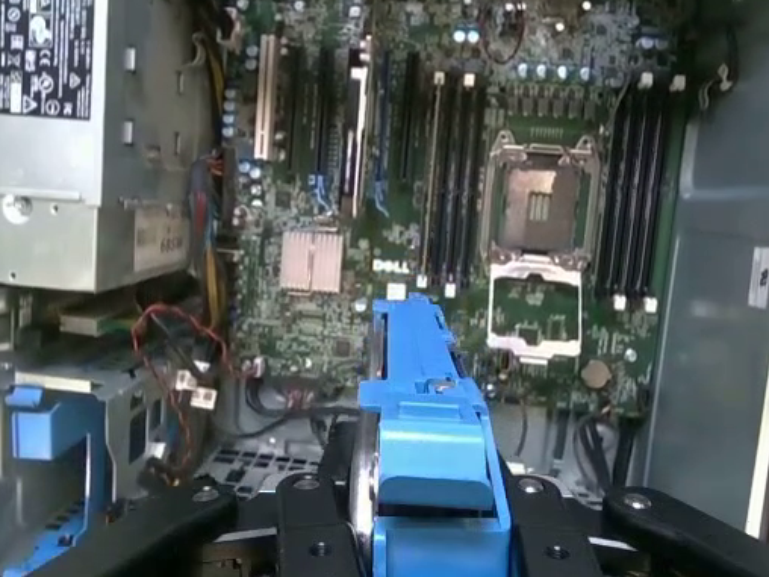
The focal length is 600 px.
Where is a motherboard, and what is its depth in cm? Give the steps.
Pixel: (467, 146)
Opposite edges: (227, 167), (674, 193)
Size in the image = √((674 - 227)² + (193 - 167)²) = 448 px
True size ≈ 32.0 cm
Depth = focal length × true size / size in the image = 600 × 32.0 / 448 = 42.9 cm
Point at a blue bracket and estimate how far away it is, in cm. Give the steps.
Pixel: (439, 453)
Opposite edges: (378, 453), (494, 443)
Size in the image = √((494 - 378)² + (453 - 443)²) = 116 px
True size ≈ 2.1 cm
Depth = focal length × true size / size in the image = 600 × 2.1 / 116 = 10.9 cm
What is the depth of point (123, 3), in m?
0.308
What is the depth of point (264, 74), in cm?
42.3
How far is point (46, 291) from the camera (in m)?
0.358
